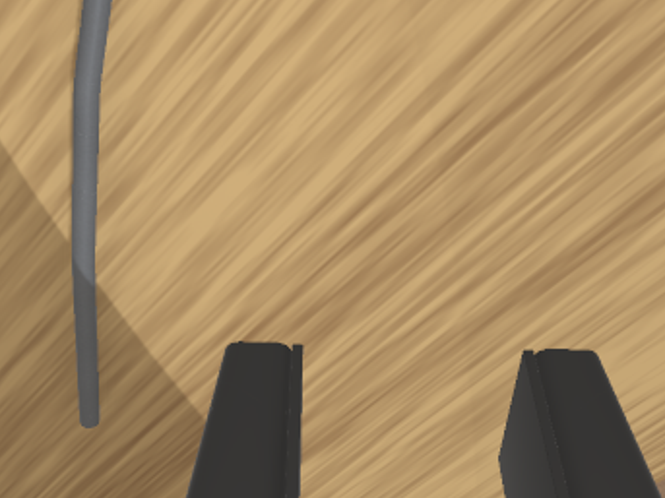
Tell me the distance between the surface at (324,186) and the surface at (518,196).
4.9 centimeters
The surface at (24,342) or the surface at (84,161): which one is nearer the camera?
The surface at (84,161)
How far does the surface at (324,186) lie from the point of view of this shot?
22.7 centimeters
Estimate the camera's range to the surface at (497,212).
23.5 centimeters
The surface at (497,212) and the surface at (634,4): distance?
5.9 centimeters
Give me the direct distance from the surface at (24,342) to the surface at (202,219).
6.6 centimeters
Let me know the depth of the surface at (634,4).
20.3 centimeters
